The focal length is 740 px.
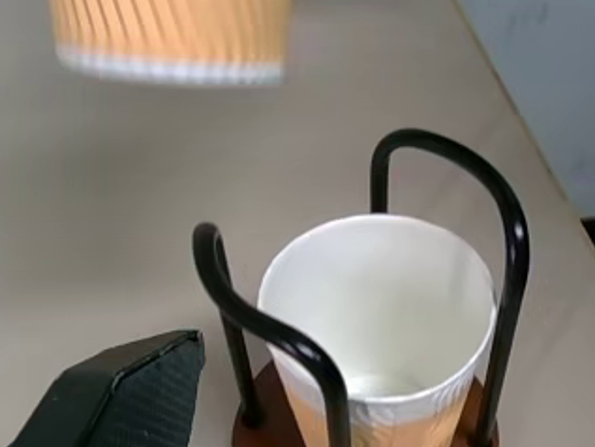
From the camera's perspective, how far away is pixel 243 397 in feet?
0.923

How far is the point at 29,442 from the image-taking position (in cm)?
7.0

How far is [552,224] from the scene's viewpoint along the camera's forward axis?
1.191 ft

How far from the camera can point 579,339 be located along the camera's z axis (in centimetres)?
31.2

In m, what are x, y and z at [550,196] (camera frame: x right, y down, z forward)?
(0.132, -0.014, 0.378)

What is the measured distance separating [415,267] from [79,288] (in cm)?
17.6

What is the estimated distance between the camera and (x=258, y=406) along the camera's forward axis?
0.286 metres

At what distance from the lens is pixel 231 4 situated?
0.586ft

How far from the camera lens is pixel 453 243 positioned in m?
0.237

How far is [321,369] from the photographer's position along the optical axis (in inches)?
6.94

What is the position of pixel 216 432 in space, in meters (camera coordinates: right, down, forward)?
(-0.032, 0.085, 0.296)

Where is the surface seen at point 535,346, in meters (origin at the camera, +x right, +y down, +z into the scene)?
(0.104, 0.054, 0.312)

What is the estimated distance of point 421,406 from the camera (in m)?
0.208
